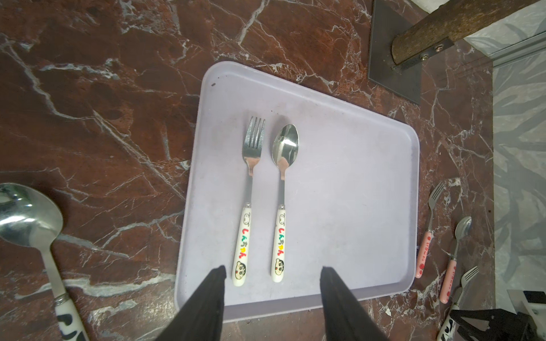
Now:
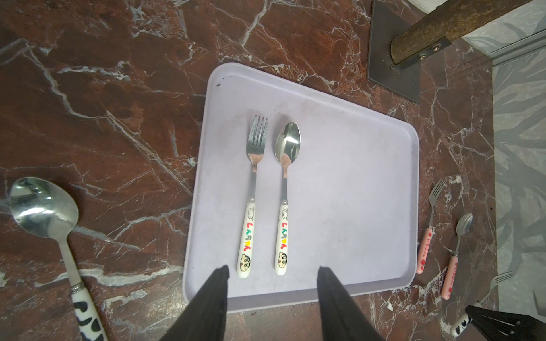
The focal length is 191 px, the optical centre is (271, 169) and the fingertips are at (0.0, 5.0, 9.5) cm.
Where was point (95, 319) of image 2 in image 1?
[80, 333]
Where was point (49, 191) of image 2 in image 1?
[29, 198]
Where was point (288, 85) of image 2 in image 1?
[286, 85]
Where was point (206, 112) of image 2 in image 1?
[200, 112]
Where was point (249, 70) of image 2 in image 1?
[246, 70]
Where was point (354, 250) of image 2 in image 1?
[352, 255]
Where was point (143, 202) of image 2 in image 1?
[133, 208]
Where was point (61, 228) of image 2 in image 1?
[44, 236]
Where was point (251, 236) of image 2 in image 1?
[247, 243]
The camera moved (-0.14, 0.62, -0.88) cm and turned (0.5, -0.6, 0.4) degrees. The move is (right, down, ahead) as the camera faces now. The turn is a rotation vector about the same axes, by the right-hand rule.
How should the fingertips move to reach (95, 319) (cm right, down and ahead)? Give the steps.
Match in image 1: (80, 333)
Lens distortion: small, but non-square pixels can throw off triangulation
Estimated depth ≈ 17.0 cm
Right of the camera ≈ -15.8 cm
Down from the camera ≈ 12.6 cm
From the fingertips = (right, down, depth) - fingertips = (-15.8, 12.6, 17.0) - (0.0, 5.0, 9.5) = (-15.8, 7.6, 7.5) cm
Between the fingers? no
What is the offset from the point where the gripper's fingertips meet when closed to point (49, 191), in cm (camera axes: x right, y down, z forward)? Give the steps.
Match in image 1: (29, 198)
Lens distortion: small
With the camera's turn undone = (29, 198) rotated by (-0.5, 0.6, -0.4) degrees = (34, 201)
Shift in x = 34 - 49 = -15 px
Pixels from centre = 34 - 271 = -237 px
Depth = (focal length · move right - pixels from centre · move ahead) / shift = (191 · (-0.14) - (-237) · (-0.88)) / (-15) = (-26.74 - 208.56) / (-15) = -235.3 / (-15) = 15.7 cm
Right of the camera = (x - centre x) · depth / focal length = (49 - 271) · 15.7 / 191 = -18.2 cm
Down from the camera = (y - centre y) · depth / focal length = (191 - 169) · 15.7 / 191 = 1.8 cm
From the fingertips = (right, down, depth) - fingertips = (-18.2, 1.8, 15.7) - (0.0, 5.0, 9.5) = (-18.2, -3.2, 6.2) cm
Between the fingers? no
